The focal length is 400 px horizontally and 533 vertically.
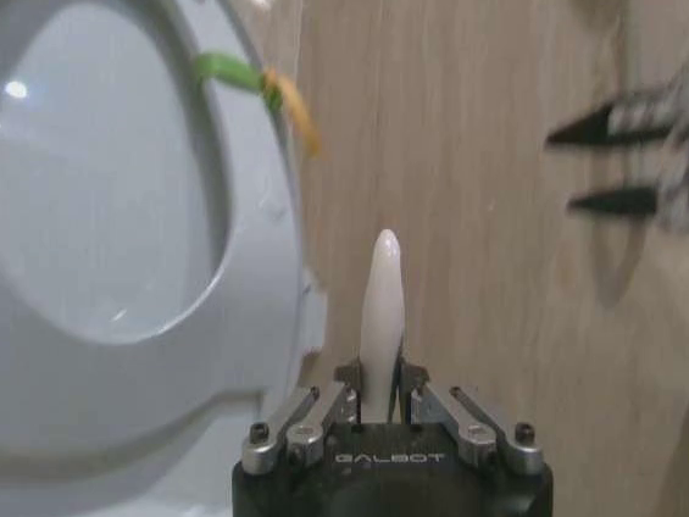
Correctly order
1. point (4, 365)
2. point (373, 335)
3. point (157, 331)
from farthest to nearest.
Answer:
point (157, 331) → point (4, 365) → point (373, 335)

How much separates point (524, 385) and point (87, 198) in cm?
59.2

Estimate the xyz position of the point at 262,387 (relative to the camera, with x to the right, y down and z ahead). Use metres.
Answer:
(-0.089, 0.106, 0.439)

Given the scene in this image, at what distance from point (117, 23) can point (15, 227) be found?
20.5cm

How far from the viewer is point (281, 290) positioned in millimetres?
450

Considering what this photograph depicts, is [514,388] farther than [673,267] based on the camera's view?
Yes

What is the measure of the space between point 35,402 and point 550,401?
1.962 feet

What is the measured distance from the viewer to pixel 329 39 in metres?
0.985

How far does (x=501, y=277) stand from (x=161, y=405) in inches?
20.01

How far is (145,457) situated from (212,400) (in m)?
0.067

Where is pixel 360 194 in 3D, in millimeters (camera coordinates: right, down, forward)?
(35, -103, 854)

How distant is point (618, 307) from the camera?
52.9 cm

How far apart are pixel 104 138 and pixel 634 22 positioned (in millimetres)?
700

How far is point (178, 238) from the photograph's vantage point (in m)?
0.436

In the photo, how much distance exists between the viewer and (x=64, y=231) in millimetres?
366

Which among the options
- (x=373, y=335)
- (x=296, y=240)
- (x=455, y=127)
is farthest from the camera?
(x=455, y=127)

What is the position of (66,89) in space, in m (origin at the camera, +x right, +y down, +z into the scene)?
(-0.267, -0.122, 0.393)

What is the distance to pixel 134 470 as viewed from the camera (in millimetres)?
360

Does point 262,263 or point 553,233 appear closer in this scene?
point 262,263

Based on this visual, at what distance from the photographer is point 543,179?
0.615m

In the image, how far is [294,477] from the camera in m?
0.115

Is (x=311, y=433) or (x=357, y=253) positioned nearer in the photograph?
(x=311, y=433)

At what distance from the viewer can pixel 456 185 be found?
2.330 ft
